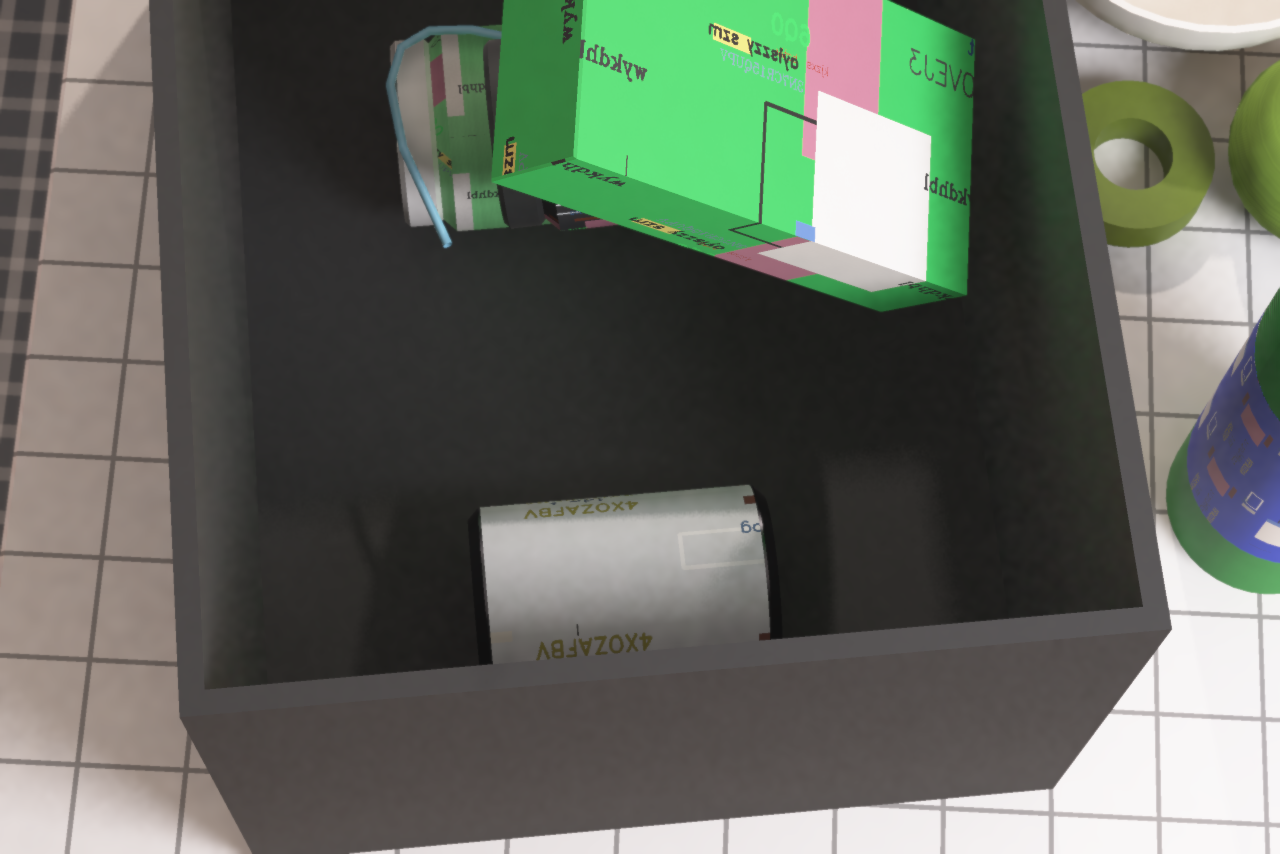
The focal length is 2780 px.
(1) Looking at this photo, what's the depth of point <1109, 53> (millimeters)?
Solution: 1159mm
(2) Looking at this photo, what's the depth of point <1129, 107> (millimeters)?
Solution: 1129mm
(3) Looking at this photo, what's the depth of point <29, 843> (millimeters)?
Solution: 1034mm
